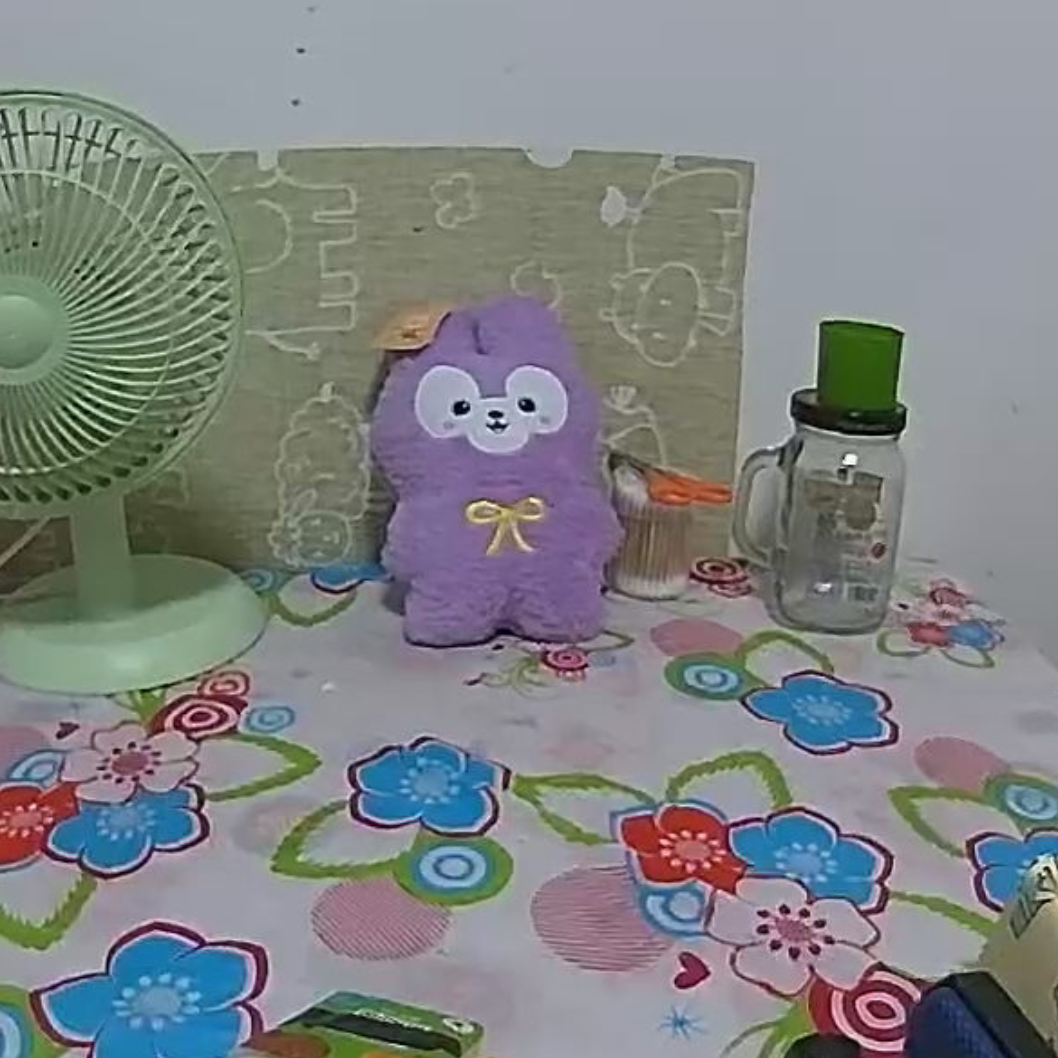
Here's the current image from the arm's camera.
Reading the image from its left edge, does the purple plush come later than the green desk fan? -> yes
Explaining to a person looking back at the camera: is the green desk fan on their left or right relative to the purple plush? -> right
